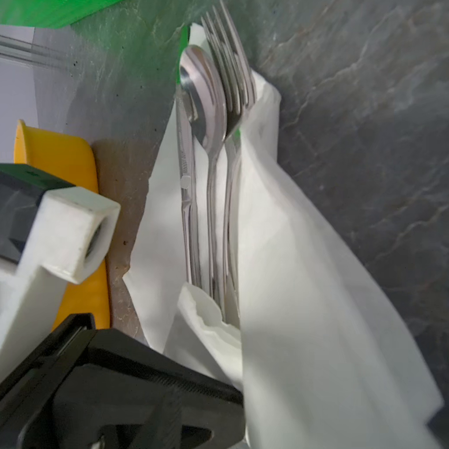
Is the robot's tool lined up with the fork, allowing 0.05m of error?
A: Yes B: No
B
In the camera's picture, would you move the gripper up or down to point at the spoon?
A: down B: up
B
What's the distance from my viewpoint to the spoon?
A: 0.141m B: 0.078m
A
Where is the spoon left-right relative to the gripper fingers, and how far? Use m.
0.010m to the left.
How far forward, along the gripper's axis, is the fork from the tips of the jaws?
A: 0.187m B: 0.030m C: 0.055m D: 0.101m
D
